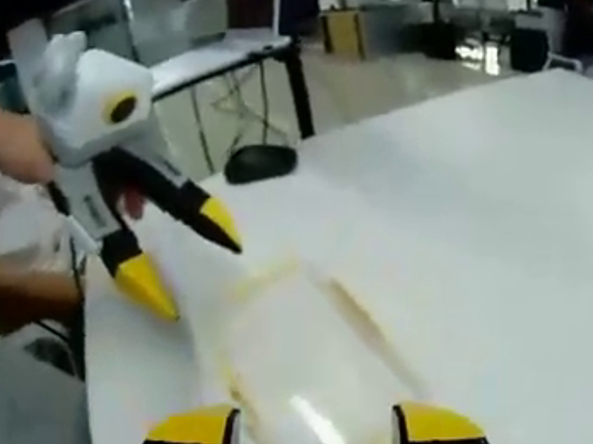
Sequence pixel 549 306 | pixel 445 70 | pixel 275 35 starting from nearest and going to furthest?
pixel 549 306, pixel 275 35, pixel 445 70

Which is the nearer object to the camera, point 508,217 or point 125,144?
point 125,144

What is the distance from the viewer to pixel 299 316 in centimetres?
27.0

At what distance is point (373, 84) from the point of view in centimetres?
338.3

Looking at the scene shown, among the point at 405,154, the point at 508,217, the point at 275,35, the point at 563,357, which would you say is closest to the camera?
the point at 563,357

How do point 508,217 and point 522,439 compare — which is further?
point 508,217

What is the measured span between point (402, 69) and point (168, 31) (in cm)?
349.1

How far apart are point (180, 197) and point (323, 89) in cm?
348.3

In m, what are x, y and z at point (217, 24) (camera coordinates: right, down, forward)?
(-1.226, -3.037, 4.884)

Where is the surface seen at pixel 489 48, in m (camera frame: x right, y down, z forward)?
(2.553, -2.369, 3.957)

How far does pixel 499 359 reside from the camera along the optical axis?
0.199 m

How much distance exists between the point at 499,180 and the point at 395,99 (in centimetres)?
280.4

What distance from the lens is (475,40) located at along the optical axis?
4038 mm

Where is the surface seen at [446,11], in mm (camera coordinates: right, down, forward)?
(2026, -2942, 4063)

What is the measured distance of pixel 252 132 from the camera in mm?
960

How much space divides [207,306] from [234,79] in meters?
0.741

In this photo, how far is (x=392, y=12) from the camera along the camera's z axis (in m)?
4.165

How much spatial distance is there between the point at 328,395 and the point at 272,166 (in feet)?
1.037

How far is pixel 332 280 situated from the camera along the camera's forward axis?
29.5 centimetres

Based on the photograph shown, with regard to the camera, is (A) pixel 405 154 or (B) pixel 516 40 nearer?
(A) pixel 405 154

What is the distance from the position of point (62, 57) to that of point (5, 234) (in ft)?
1.793

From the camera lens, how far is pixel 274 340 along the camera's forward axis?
0.256 meters

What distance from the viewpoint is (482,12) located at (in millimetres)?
3823
